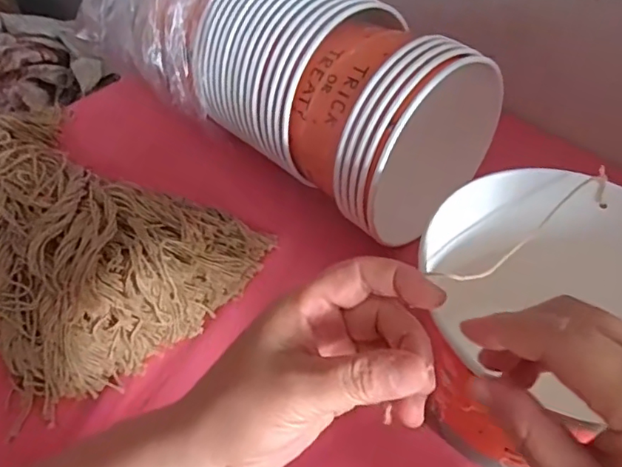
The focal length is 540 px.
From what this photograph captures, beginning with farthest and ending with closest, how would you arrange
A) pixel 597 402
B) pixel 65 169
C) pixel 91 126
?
pixel 91 126 → pixel 65 169 → pixel 597 402

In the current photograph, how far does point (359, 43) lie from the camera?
1.354 ft

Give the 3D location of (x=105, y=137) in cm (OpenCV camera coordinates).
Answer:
(-23.3, -10.9, 61.3)

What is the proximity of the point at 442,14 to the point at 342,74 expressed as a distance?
248 millimetres

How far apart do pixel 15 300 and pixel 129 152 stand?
247mm

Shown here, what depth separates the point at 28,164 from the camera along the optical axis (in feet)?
1.506

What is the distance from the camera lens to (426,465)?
1.186ft

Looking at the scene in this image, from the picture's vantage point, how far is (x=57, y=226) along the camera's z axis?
16.34 inches

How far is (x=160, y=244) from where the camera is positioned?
16.97 inches

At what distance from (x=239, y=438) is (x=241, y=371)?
0.086 ft

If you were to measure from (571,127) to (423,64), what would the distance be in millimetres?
223

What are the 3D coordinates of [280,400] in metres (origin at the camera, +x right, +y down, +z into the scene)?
(-0.012, 0.068, 0.221)

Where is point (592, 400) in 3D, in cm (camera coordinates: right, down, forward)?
(9.1, 5.4, 17.5)

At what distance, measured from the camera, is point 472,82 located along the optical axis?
42.8 cm

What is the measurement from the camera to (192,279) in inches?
17.19

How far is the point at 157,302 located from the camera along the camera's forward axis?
0.420m

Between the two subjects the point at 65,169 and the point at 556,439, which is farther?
the point at 65,169

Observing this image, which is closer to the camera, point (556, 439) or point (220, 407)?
point (556, 439)

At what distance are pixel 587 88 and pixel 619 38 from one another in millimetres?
49

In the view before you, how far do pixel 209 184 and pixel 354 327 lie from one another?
407 mm

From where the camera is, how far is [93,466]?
0.250 metres

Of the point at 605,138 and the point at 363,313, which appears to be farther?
the point at 605,138

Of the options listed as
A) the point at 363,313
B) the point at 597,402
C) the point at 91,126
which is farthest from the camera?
the point at 91,126
